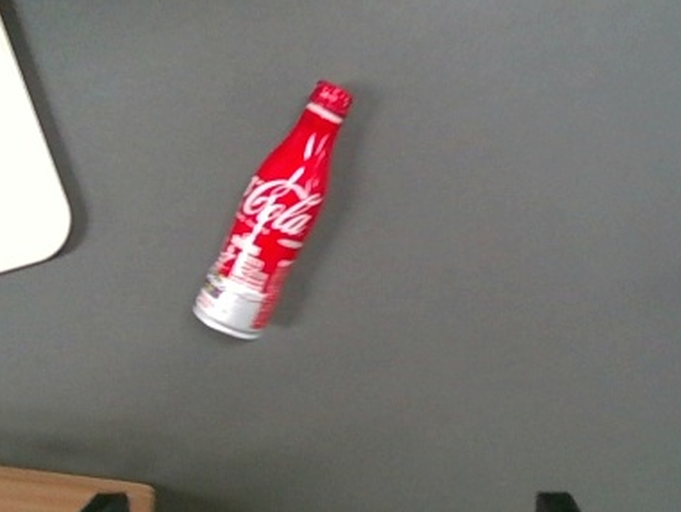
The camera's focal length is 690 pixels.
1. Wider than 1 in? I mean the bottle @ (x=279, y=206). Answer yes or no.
yes
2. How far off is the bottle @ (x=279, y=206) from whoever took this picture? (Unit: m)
approx. 0.461 m
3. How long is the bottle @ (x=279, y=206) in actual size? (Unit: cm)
approx. 18.8 cm
